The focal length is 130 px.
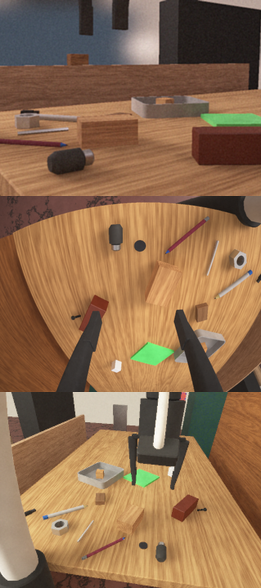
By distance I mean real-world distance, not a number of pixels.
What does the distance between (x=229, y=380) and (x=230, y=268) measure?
30.64 inches

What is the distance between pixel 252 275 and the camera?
0.250 metres

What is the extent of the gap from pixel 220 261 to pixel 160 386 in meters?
0.699

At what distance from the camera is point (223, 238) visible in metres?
0.214

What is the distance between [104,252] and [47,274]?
15.5 centimetres

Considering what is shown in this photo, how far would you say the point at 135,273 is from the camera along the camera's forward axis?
270 mm

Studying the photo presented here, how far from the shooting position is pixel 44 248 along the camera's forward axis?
245 millimetres

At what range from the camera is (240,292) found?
0.917ft

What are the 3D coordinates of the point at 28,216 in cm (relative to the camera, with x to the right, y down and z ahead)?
(-84.9, -62.7, 74.7)

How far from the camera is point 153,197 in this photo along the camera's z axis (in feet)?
2.299

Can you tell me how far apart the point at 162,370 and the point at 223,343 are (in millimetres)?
276

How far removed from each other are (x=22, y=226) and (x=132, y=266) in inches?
46.95

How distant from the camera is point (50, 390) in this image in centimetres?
47.4

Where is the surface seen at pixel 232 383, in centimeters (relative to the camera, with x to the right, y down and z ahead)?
(61.0, 54.7, 51.9)

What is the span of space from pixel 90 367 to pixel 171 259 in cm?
53.7

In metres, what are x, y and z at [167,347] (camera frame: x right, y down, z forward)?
(0.120, 0.173, 0.400)

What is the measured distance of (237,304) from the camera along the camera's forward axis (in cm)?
30.1

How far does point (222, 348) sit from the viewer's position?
41.8cm
